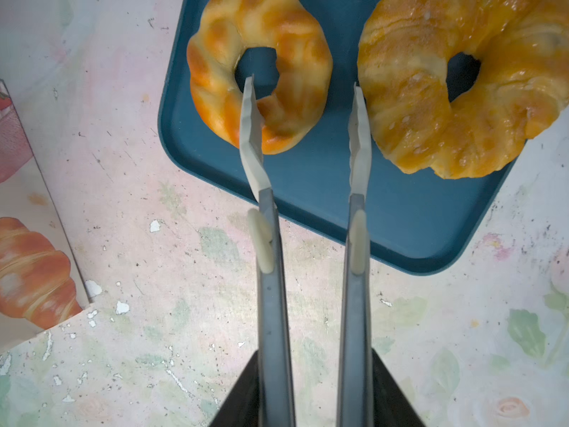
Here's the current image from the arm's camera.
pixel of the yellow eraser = no yellow eraser visible
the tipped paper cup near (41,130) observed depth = no tipped paper cup in view
